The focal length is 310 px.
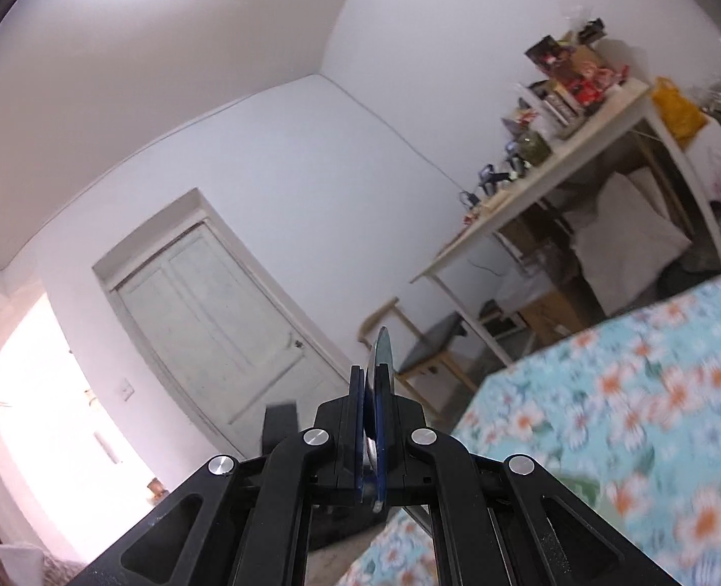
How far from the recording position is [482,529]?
0.044 metres

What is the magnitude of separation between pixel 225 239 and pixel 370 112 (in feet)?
5.565

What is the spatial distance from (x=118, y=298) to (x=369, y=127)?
7.633 ft

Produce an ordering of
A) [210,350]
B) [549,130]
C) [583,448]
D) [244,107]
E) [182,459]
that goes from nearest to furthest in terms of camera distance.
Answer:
[583,448]
[549,130]
[182,459]
[210,350]
[244,107]

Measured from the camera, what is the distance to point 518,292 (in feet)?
3.907

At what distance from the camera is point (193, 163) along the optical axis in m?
1.806

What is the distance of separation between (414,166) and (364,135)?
1.606 feet

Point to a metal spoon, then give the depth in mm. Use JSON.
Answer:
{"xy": [382, 358], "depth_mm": 114}

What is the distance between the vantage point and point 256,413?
5.344ft

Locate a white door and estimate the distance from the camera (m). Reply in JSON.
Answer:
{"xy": [214, 332], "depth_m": 1.706}

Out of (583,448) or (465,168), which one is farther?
(465,168)

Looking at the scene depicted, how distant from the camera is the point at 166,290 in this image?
1.677m

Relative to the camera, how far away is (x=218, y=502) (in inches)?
2.07

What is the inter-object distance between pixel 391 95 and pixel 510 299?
1.984 meters

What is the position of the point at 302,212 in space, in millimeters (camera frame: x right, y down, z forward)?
(-368, -510, 1903)

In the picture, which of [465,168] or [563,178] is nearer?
[563,178]

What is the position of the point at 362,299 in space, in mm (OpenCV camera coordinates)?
(13, 37, 1813)

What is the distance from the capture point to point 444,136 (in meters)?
2.152

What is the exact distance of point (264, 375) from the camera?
5.649 ft
